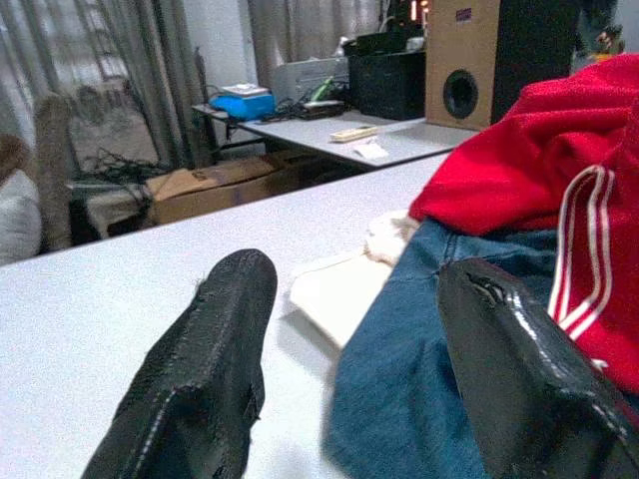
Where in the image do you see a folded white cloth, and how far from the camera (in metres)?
(339, 290), 0.358 metres

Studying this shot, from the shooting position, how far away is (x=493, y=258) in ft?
0.86

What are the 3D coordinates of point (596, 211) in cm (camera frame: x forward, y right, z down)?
(21.2, 14.4, -1.4)

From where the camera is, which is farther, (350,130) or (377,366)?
(350,130)

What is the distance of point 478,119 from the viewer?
94.1 cm

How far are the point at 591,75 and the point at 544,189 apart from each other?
12.6 centimetres

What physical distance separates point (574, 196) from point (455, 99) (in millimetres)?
834

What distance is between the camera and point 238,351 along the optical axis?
68mm

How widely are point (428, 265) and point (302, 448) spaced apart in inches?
6.12

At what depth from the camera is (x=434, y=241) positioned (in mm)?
320

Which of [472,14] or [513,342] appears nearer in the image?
[513,342]

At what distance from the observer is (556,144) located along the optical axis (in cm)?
27.2

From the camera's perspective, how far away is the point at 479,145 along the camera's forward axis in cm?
33.5

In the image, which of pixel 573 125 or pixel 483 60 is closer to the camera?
pixel 573 125

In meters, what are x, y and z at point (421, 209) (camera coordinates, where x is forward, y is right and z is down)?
(0.352, 0.085, -0.026)

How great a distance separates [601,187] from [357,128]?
33.09 inches

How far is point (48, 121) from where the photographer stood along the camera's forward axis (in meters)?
1.08

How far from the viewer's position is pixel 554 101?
0.31 m
